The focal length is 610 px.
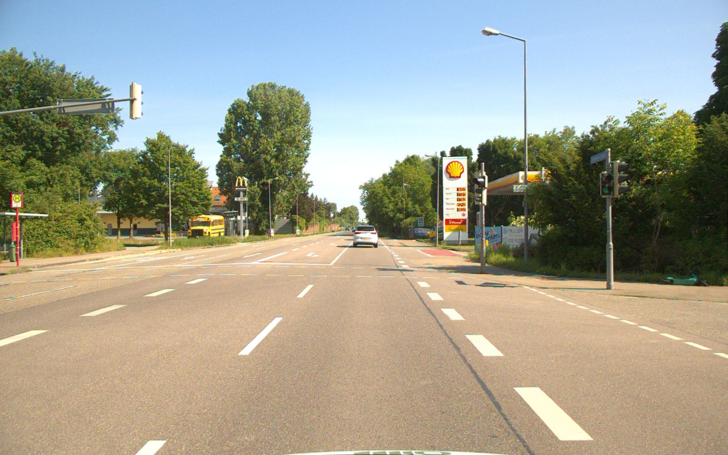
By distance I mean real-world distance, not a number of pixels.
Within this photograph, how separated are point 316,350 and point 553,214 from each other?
16972mm

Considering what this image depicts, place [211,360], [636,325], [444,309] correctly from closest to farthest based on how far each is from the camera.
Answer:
1. [211,360]
2. [636,325]
3. [444,309]

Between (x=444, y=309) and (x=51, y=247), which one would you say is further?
(x=51, y=247)

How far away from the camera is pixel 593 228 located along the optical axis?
20.9 metres

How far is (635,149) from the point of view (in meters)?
20.0

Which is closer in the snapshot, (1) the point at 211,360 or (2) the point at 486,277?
(1) the point at 211,360

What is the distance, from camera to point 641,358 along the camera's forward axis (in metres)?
7.05

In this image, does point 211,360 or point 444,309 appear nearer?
point 211,360

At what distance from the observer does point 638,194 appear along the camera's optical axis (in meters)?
20.9

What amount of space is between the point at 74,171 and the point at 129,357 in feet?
156

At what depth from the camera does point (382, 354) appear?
7.30m

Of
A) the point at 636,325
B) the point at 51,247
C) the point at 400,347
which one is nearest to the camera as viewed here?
the point at 400,347

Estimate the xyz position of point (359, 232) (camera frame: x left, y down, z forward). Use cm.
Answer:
(76, 64, 4469)

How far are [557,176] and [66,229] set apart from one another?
3068cm

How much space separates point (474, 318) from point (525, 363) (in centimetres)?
350

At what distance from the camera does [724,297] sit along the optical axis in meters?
13.9

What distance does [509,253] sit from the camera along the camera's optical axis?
90.6ft

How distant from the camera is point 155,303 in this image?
39.5 ft

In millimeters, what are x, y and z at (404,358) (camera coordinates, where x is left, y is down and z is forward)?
(-400, 1485, 7057)

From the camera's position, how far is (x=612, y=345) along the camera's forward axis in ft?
25.8

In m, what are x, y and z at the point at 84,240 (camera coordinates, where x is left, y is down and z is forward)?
(18.67, 1.04, 40.01)

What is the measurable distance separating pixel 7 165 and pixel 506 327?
3887cm

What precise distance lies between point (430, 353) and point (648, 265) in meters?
15.3
